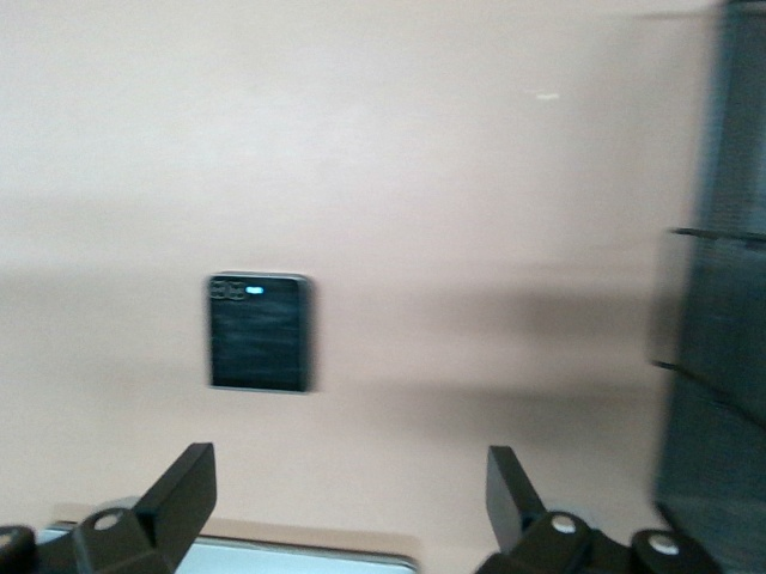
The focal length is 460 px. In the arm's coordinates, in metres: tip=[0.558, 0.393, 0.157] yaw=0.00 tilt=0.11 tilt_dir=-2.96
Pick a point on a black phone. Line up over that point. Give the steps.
Black phone: at (259, 333)
Spot straight below the gripper: (394, 342)
Error right in the image ≈ -0.097 m
Error up in the image ≈ 0.006 m
Image right, in the arm's axes = (cos(yaw), sin(yaw)) = (cos(0.00), sin(0.00)) = (1.000, 0.000)
Image up, in the arm's axes = (-sin(yaw), cos(yaw)) = (0.000, 1.000)
Move = error right × image right + error up × image up = -0.097 × (1.000, 0.000) + 0.006 × (0.000, 1.000) = (-0.097, 0.006) m
Goal = tip + move = (0.558, 0.393) + (-0.097, 0.006) = (0.461, 0.399) m
Distance to move = √((-0.097)² + 0.006²) = 0.097 m
Lined up before the move (within 0.02 m)? 0.097 ≥ 0.02, so no
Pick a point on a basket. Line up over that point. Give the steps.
Basket: at (719, 299)
Spot straight below the gripper: (394, 342)
Error right in the image ≈ 0.209 m
Error up in the image ≈ 0.033 m
Image right, in the arm's axes = (cos(yaw), sin(yaw)) = (cos(0.00), sin(0.00)) = (1.000, 0.000)
Image up, in the arm's axes = (-sin(yaw), cos(yaw)) = (0.000, 1.000)
Move = error right × image right + error up × image up = 0.209 × (1.000, 0.000) + 0.033 × (0.000, 1.000) = (0.209, 0.033) m
Goal = tip + move = (0.558, 0.393) + (0.209, 0.033) = (0.767, 0.426) m
Distance to move = √(0.209² + 0.033²) = 0.212 m
Lined up before the move (within 0.02 m)? 0.212 ≥ 0.02, so no
